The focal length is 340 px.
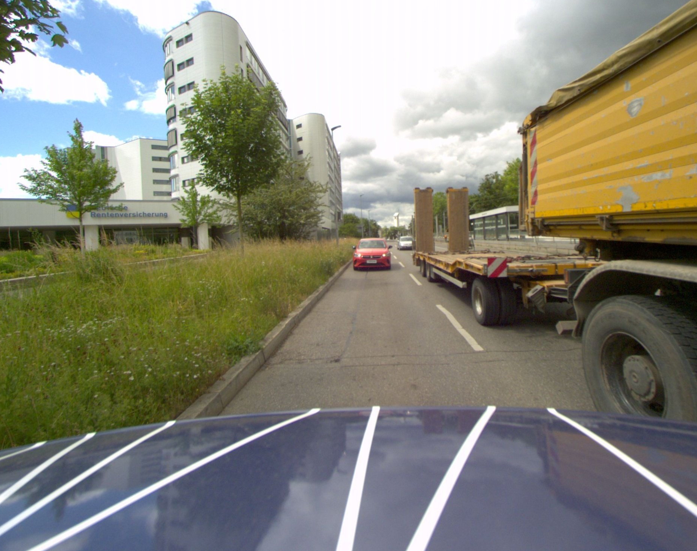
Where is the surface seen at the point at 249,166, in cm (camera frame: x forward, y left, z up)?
(1089, 310, 350)

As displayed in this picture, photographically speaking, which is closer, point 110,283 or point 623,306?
point 623,306

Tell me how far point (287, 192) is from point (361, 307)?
43.1ft

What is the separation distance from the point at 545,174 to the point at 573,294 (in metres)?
1.09

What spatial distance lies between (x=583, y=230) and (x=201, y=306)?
569 centimetres

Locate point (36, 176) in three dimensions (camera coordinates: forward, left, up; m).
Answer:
(15.67, 13.46, 4.36)

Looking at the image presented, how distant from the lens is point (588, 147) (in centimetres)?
223

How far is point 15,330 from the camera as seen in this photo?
17.4 ft

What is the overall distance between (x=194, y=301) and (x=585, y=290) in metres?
5.71

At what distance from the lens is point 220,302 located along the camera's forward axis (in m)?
6.48

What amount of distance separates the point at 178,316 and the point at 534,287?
5.58 meters

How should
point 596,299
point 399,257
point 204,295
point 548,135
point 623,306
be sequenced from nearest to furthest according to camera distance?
point 596,299, point 623,306, point 548,135, point 204,295, point 399,257

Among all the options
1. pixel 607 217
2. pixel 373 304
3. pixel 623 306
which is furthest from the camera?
pixel 373 304

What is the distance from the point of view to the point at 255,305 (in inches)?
266

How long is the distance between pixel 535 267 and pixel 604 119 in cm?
399

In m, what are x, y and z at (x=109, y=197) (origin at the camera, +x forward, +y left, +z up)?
(16.73, 11.13, 3.74)

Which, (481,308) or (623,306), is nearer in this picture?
(623,306)

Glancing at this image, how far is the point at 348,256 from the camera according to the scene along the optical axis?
64.1ft

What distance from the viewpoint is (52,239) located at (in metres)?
41.2

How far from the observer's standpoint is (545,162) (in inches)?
113

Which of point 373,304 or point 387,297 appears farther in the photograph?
point 387,297

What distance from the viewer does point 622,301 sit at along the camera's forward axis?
221cm

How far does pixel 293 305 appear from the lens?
7.45 metres
